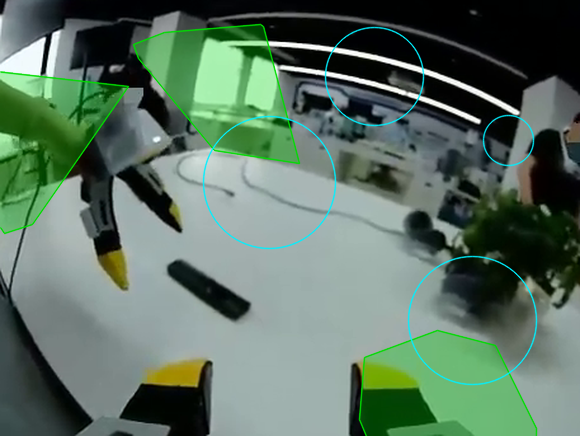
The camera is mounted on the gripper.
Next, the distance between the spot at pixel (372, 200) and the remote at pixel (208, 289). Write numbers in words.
Three feet
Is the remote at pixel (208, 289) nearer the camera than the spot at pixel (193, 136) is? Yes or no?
Yes
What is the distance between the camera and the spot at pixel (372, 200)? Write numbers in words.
Three feet
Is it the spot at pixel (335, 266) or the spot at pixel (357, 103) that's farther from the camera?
The spot at pixel (357, 103)
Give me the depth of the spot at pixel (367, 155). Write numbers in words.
Nine feet
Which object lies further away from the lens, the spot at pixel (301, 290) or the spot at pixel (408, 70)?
The spot at pixel (408, 70)
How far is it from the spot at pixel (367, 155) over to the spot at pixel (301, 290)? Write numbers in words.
Eight feet
